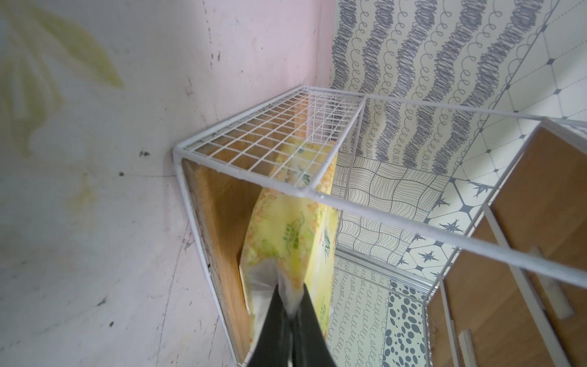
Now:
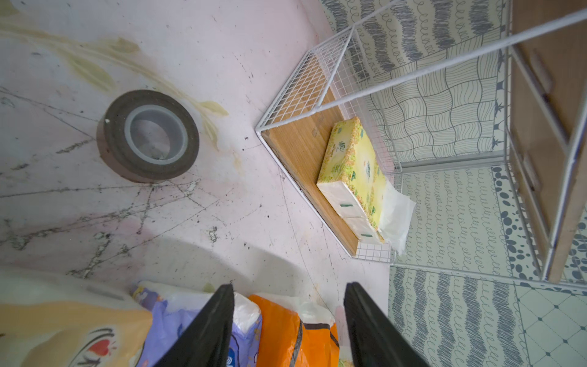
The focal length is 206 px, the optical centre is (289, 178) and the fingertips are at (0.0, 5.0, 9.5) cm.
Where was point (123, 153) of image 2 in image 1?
out of view
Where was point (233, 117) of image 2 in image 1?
[133, 99]
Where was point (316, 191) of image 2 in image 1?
[232, 273]
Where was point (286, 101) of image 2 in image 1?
[253, 132]
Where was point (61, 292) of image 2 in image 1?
out of view
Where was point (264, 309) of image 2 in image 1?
out of view
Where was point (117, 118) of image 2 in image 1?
out of view
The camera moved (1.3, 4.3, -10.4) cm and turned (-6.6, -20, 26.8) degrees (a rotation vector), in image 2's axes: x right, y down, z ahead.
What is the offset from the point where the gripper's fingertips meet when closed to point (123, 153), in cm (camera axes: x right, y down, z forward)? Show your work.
Match in image 1: out of view, so can't triangulate
Estimated depth ≈ 12.4 cm
Right of the camera = (x − centre x) × depth / focal length = (123 − 289) × 12.4 / 206 = -10.0 cm
Down from the camera = (y − centre y) × depth / focal length = (153 − 178) × 12.4 / 206 = -1.5 cm
Offset = (right, down, depth) − fingertips = (-10.0, -1.5, 12.4) − (0.0, 5.0, 9.5) = (-10.0, -6.5, 2.9) cm
Would the fingertips close on that exact spot? no
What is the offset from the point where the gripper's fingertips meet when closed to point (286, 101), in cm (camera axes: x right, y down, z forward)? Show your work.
Match in image 1: (253, 132)
Lens distortion: small
Corrected for the turn = (253, 132) rotated by (6.6, 20, -26.8) degrees = (300, 113)
Parallax in x = 300 − 286 = 14 px
Pixels from centre = 300 − 289 = 11 px
Depth = (focal length × move right − pixels from centre × move ahead) / parallax = (206 × 1.3 − 11 × (-10.4)) / 14 = (267.8 − (-114.4)) / 14 = 382.2 / 14 = 27.3 cm
Right of the camera ≈ -0.4 cm
Down from the camera ≈ -9.5 cm
Offset = (right, down, depth) − fingertips = (-0.4, -9.5, 27.3) − (0.0, 5.0, 9.5) = (-0.4, -14.5, 17.8) cm
Would the fingertips close on that exact spot? no
